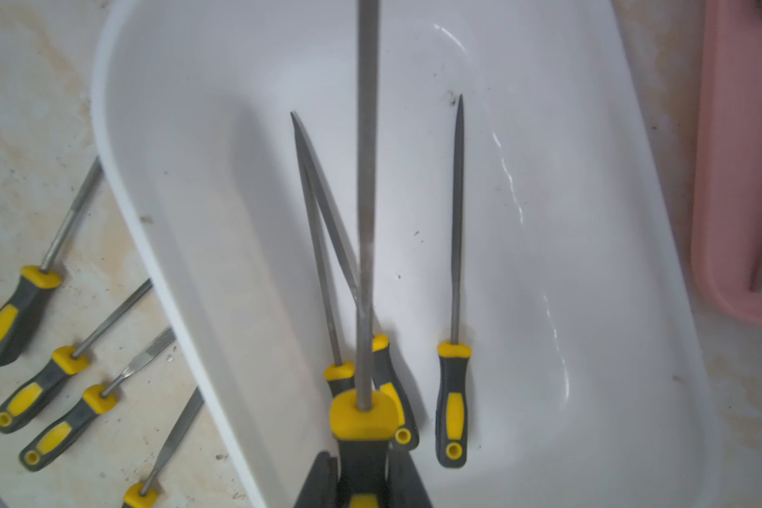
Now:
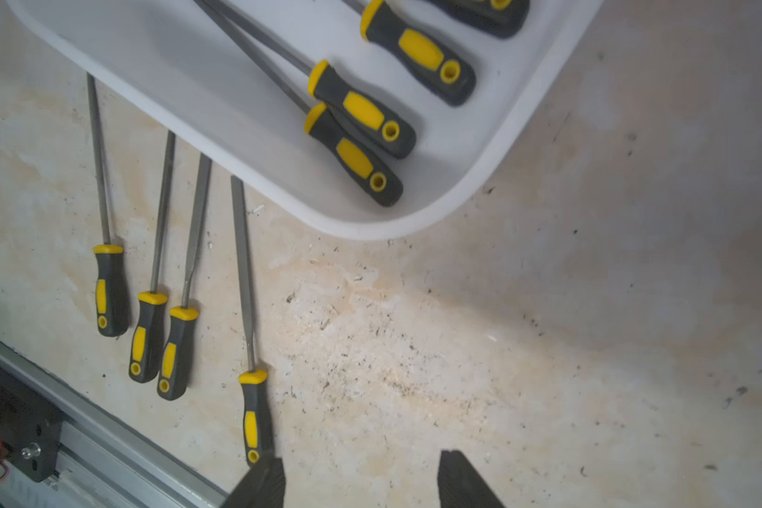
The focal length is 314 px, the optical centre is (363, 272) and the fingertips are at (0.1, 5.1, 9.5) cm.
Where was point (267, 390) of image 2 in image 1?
out of view
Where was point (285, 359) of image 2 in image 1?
[183, 497]
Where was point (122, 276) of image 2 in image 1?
[43, 308]
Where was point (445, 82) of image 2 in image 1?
[447, 455]
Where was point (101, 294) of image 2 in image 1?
[4, 322]
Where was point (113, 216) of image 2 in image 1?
[70, 243]
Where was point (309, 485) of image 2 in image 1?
out of view
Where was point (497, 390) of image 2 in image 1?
out of view
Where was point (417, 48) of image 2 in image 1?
[454, 413]
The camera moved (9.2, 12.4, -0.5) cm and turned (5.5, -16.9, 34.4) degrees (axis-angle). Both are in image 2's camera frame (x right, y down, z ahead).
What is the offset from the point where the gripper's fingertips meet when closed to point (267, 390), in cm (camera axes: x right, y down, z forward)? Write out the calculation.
Same point in image 1: out of view, so can't triangulate
Depth ≈ 20.9 cm
Right of the camera ≈ -6.4 cm
Down from the camera ≈ 7.3 cm
From the fingertips = (right, down, depth) - fingertips = (-6.4, 7.3, 20.9) - (0.1, 5.1, 9.5) = (-6.5, 2.2, 11.4) cm
Between the fingers? no
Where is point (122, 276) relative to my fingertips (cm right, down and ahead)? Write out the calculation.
Same point in image 1: (43, 308)
Lens distortion: small
Corrected for the turn = (43, 308) rotated by (-5.5, 16.9, -34.4) degrees = (247, 452)
Shift in y = 452 - 276 = 176 px
Pixels from centre = 452 - 272 = 180 px
Depth = (focal length × move down - pixels from centre × move ahead) / shift = (314 × 12.4 - 180 × (-0.5)) / 176 = (3893.6 - (-90)) / 176 = 3983.6 / 176 = 22.6 cm
Right of the camera = (x - centre x) × depth / focal length = (122 - 363) × 22.6 / 314 = -17.3 cm
Down from the camera = (y - centre y) × depth / focal length = (276 - 272) × 22.6 / 314 = 0.3 cm
From the fingertips = (right, down, depth) - fingertips = (-17.3, 0.3, 22.6) - (0.1, 5.1, 9.5) = (-17.4, -4.8, 13.1) cm
Between the fingers? no
